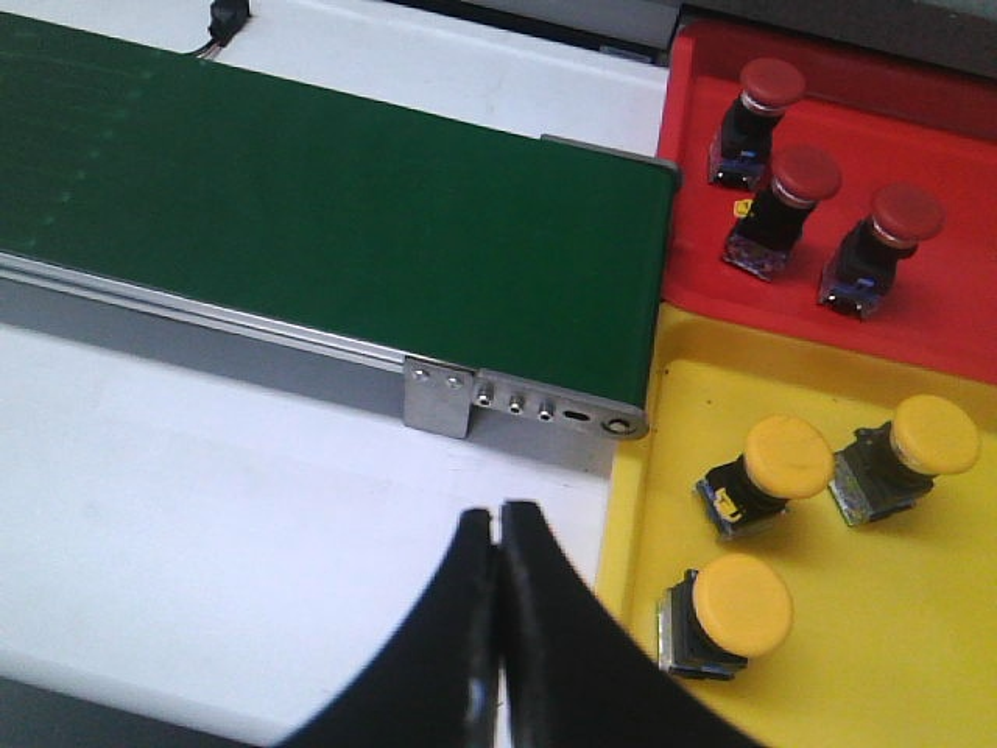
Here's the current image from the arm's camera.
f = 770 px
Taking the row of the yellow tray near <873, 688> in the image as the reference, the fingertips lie above it.
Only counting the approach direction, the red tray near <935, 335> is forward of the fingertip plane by 34 cm.
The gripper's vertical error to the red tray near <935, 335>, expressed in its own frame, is 8 cm down.
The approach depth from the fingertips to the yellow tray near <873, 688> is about 18 cm.
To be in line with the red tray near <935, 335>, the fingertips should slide 26 cm to the right.
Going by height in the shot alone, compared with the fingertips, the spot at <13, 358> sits higher.
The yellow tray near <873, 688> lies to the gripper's right.
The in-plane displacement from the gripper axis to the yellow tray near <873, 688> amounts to 17 cm to the right and 19 cm down.
